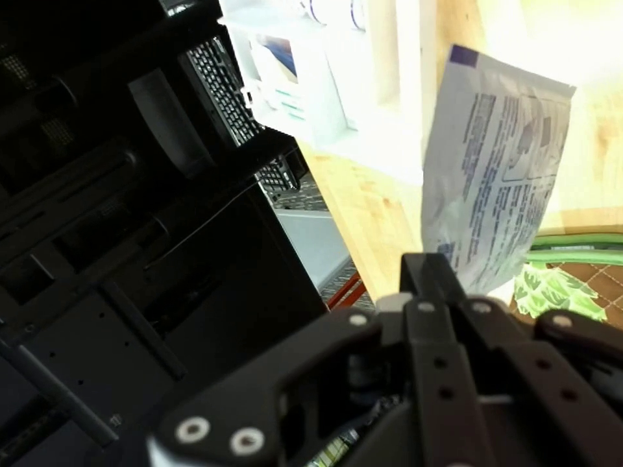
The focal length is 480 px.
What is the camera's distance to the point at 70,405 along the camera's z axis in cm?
89.1

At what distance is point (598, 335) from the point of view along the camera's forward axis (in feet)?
0.360

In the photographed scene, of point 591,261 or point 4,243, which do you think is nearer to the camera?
point 591,261

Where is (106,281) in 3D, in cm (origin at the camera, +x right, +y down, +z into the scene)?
(-35.5, 8.3, 85.2)

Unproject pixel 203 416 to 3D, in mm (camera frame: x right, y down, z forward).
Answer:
(-20, 33, 88)

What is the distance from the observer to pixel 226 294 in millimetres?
1043

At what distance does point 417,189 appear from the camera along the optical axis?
1.432ft

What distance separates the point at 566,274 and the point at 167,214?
725 mm

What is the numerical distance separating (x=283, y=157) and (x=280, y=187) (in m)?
0.113

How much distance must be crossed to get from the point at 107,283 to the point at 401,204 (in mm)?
606

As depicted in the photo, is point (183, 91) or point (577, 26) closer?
point (577, 26)

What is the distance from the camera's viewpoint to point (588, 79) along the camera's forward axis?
26.8 centimetres

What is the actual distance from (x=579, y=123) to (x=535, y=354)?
243 millimetres

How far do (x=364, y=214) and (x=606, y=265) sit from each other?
0.866 feet

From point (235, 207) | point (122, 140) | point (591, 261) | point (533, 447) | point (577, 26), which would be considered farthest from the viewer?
point (235, 207)

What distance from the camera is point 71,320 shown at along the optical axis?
84.0 centimetres

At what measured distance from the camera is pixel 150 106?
88.6 centimetres

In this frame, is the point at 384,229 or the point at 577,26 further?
the point at 384,229

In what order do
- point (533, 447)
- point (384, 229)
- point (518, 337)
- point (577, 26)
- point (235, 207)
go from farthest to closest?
point (235, 207)
point (384, 229)
point (577, 26)
point (518, 337)
point (533, 447)

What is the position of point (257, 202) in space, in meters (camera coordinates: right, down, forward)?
(-0.116, -0.069, 1.050)

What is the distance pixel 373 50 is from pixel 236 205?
28.62 inches

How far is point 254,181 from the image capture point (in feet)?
3.350

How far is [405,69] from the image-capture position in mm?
307
